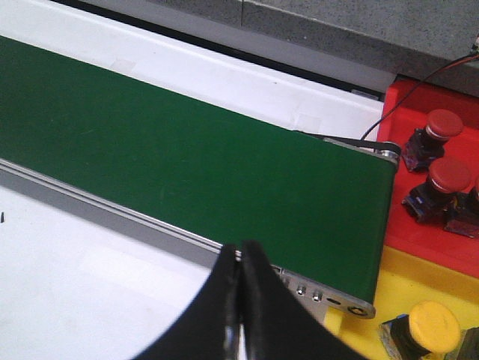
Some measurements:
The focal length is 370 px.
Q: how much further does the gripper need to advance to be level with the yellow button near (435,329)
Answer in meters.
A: Around 0.121m
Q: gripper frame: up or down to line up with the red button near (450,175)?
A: Down
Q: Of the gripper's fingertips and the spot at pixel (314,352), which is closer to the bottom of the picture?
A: The spot at pixel (314,352)
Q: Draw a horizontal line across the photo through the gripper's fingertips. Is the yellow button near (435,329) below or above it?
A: Below
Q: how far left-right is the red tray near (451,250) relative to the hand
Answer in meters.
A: Right 0.223m
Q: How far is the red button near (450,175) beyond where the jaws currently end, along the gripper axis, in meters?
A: Around 0.237m
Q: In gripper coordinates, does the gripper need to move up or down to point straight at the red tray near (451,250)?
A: Down
